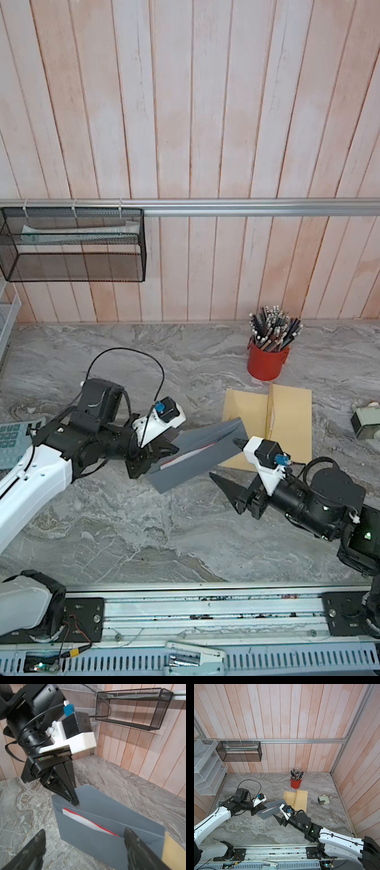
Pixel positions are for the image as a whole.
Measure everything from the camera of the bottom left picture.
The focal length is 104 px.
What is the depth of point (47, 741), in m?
0.20
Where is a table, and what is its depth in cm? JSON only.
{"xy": [120, 783], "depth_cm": 56.6}
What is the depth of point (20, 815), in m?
0.37
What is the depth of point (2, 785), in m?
0.49
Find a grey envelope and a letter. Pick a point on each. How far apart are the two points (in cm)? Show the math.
Grey envelope: at (96, 806), depth ≈ 18.1 cm
Letter: at (83, 820), depth ≈ 19.5 cm
Difference across the image ≈ 3.6 cm
Depth difference = 19.5 - 18.1 = 1.4 cm
Distance = √(difference across the image² + depth difference²) = √(3.6² + 1.4²) = 3.9 cm
